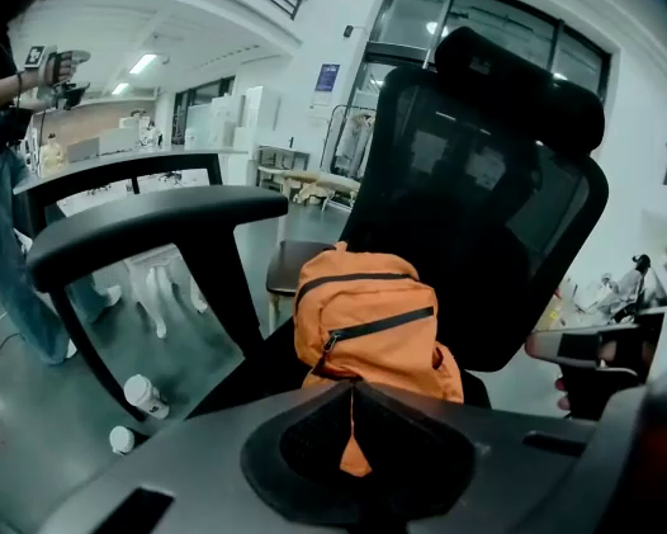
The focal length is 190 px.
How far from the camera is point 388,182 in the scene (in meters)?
0.339

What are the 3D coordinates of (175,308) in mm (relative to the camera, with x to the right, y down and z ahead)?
(-834, 198, 849)

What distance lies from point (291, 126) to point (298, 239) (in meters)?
2.174

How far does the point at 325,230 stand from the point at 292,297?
185.4 centimetres

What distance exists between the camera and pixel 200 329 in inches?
31.33

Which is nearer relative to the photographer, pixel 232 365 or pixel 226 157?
pixel 232 365

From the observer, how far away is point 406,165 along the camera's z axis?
1.063ft

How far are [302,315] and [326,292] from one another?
4.2 centimetres

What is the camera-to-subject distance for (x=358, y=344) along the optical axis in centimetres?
22.2

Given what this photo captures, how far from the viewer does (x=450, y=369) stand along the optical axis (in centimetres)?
26.1

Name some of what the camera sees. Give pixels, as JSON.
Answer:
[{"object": "armrest", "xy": [148, 223]}]

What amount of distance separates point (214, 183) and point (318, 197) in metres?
2.584

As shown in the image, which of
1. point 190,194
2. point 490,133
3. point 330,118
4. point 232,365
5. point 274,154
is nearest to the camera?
point 190,194

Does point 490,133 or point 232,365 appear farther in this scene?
point 232,365

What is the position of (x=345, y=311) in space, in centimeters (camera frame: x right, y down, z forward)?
(1.5, 5.5, 23.2)

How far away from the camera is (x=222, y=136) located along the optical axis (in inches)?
107.37

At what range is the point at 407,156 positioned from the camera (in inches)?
12.62

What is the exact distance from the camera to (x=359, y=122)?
2270mm
